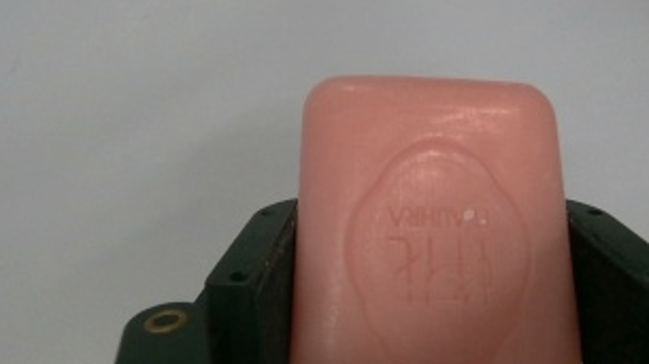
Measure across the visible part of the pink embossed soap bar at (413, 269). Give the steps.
True span: about 4.5 cm
Endpoints: (296, 269), (569, 269)
Span in the image = 569 - 296 = 273 px
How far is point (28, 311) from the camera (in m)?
0.13
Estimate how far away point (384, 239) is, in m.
0.07
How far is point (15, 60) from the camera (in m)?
0.16
